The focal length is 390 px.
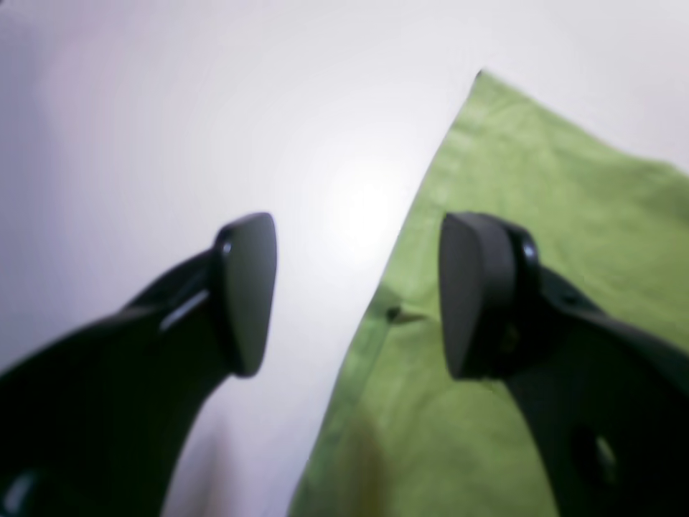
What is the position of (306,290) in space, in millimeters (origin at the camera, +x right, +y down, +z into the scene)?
(-22, 18, 225)

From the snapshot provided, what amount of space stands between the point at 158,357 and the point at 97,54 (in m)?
0.315

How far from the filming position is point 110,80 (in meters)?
0.283

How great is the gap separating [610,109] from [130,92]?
1.164 ft

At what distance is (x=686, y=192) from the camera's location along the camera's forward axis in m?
0.264

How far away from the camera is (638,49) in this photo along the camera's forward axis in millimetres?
322

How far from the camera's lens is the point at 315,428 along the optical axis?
0.194 meters

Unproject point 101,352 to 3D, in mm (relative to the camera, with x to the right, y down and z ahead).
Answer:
(-37, 15, 61)

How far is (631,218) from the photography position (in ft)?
0.832

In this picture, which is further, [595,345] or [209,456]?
[209,456]

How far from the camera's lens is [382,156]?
266 mm

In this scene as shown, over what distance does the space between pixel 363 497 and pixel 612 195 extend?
24.8 cm

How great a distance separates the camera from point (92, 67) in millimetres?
288

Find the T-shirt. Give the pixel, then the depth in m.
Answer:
(577,215), 0.253 m

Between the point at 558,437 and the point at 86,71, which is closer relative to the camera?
the point at 558,437

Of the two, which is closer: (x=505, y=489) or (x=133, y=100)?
(x=505, y=489)

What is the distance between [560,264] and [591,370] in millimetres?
196

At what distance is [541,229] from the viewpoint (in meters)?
0.248
